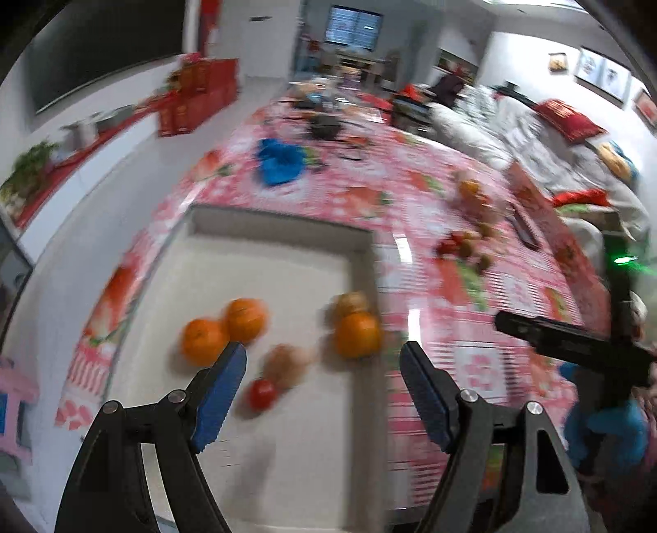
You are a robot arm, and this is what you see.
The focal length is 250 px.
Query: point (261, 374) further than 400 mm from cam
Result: No
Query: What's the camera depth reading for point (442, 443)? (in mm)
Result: 61 mm
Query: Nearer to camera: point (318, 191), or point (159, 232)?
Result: Point (159, 232)
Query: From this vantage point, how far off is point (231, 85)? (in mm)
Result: 2017 mm
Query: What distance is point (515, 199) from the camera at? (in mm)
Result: 533 mm
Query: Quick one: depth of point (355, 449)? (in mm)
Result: 160 mm
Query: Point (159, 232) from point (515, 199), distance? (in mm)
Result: 805 mm
